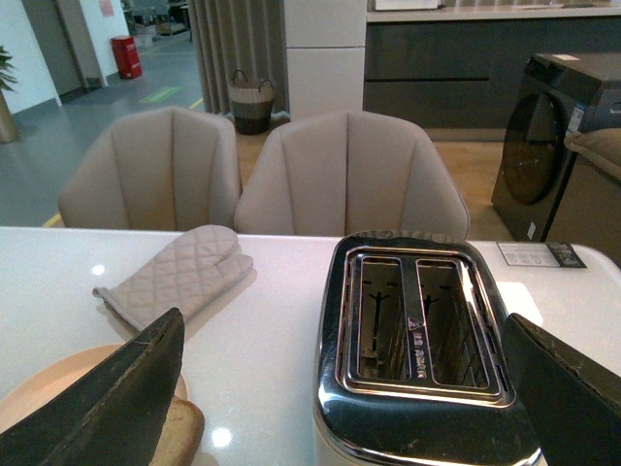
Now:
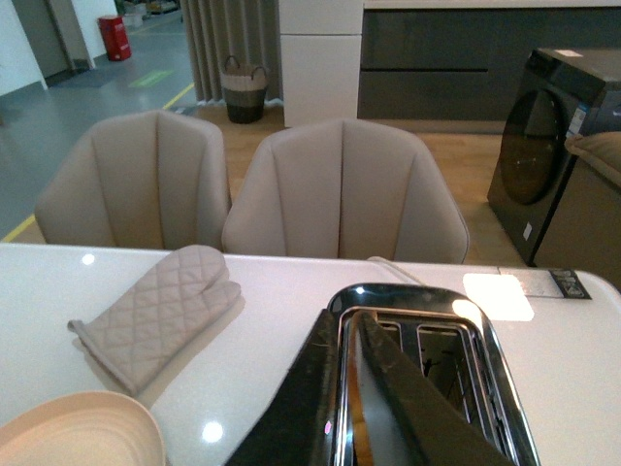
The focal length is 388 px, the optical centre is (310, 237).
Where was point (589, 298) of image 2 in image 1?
[584, 267]
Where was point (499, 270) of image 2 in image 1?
[497, 243]
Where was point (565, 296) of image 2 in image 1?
[561, 266]
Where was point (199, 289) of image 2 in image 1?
[214, 261]
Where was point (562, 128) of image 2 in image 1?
[561, 128]
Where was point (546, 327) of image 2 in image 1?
[544, 291]
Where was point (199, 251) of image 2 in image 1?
[213, 230]
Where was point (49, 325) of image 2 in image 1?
[75, 294]
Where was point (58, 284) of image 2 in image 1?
[82, 261]
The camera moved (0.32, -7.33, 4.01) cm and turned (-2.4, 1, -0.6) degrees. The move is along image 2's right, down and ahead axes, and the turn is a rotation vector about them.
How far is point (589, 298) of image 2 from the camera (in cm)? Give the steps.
In image 1: (584, 267)
Lens distortion: small
With the camera's turn undone = (584, 267) rotated by (2.4, -1, 0.6) degrees = (573, 253)
Shift in y = 253 - 298 = -45 px
Pixels from centre = 253 - 237 = 16 px
Depth = (focal length * move down - pixels from centre * move ahead) / shift = (388 * (-7.33) - 16 * 4.01) / (-45) = (-2844.04 - 64.16) / (-45) = -2908.2 / (-45) = 64.6 cm
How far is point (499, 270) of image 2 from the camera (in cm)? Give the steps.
In image 1: (497, 243)
Lens distortion: small
With the camera's turn undone = (497, 243) rotated by (2.4, -1, 0.6) degrees = (489, 229)
Shift in y = 229 - 270 = -41 px
Pixels from centre = 229 - 237 = -8 px
Depth = (focal length * move down - pixels from centre * move ahead) / shift = (388 * (-7.33) - (-8) * 4.01) / (-41) = (-2844.04 - (-32.08)) / (-41) = -2811.96 / (-41) = 68.6 cm
